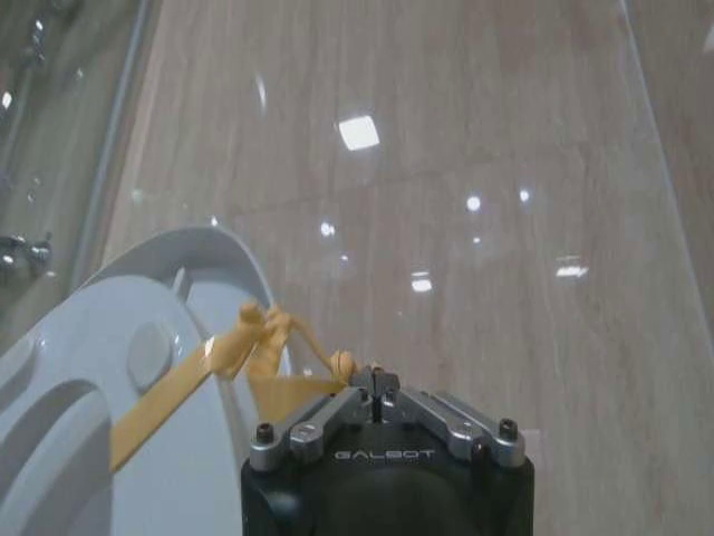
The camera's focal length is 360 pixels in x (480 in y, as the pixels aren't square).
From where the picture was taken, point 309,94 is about 74.4cm away.
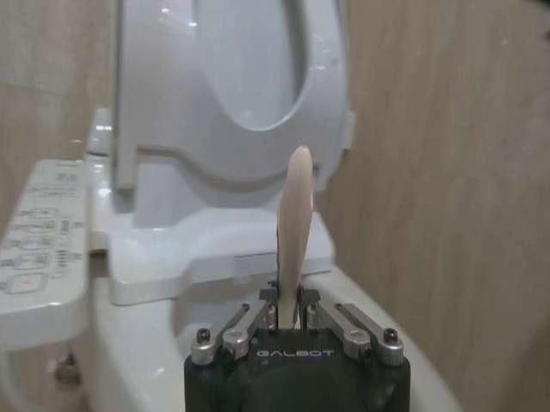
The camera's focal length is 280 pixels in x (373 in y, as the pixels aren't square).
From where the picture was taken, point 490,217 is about 58.9cm away.
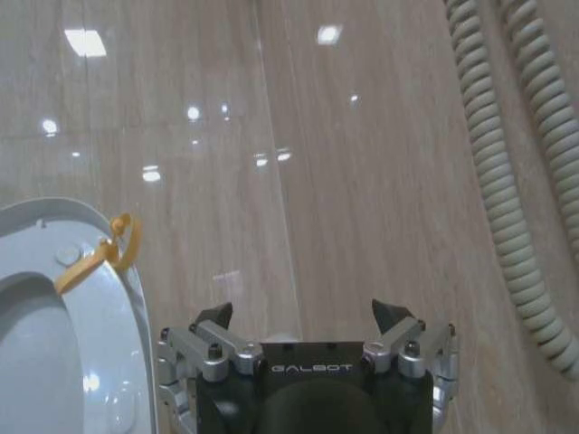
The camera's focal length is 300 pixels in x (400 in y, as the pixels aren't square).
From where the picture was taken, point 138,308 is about 42.9cm away.
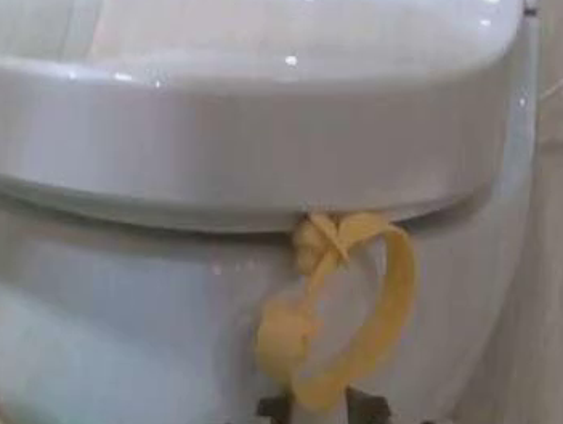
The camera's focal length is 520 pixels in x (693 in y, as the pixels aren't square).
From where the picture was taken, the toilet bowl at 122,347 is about 21.7cm away.
